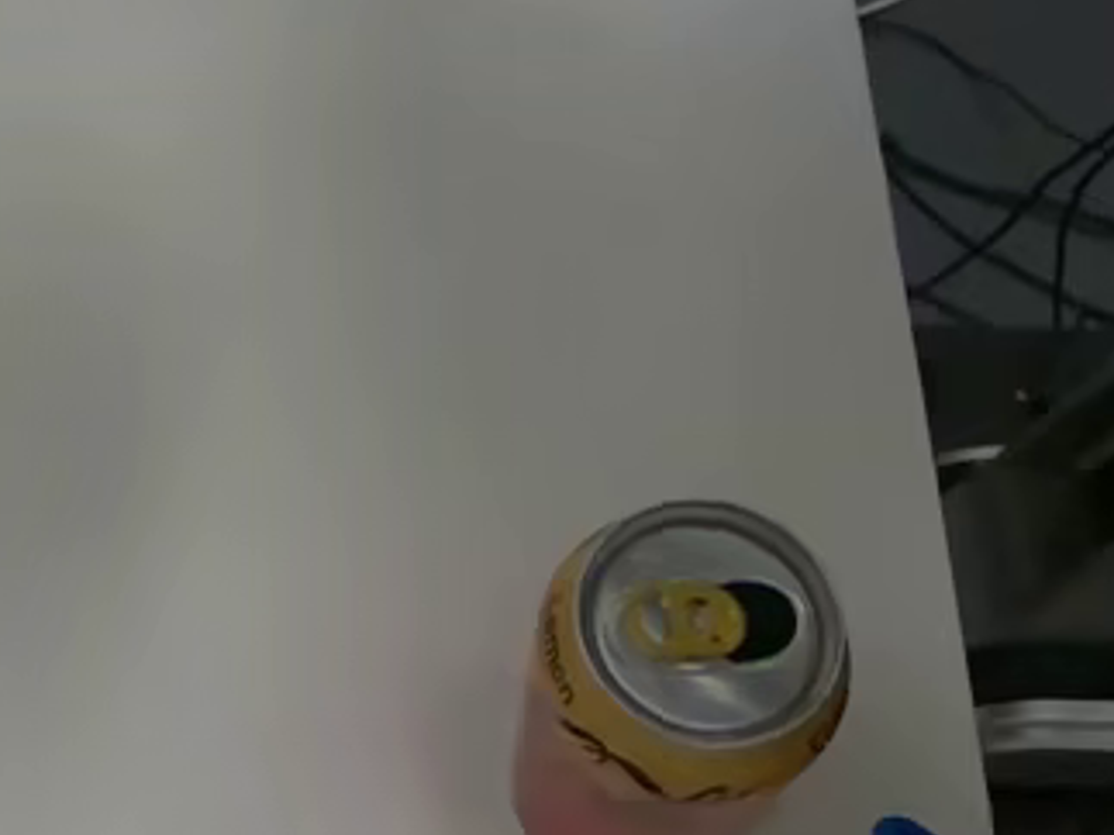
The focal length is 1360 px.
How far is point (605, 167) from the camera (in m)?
0.496
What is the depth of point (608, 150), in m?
0.500
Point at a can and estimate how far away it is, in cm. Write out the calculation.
Location: (663, 688)
Opposite edges: (547, 592), (776, 791)
Span in pixels = √((776 − 547)² + (791 − 592)²) = 303 px
True span ≈ 6.1 cm
Distance = focal length × true span ÷ span in pixels = 1360 × 6.1 ÷ 303 = 27.4 cm
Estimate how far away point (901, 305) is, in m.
0.463
